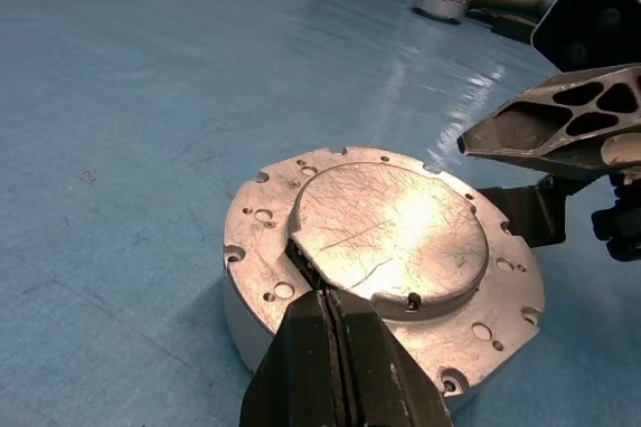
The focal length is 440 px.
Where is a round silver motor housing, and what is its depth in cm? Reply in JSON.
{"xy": [378, 225], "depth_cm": 12.5}
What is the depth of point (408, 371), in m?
0.070
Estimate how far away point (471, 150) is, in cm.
14.2
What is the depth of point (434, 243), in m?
0.123
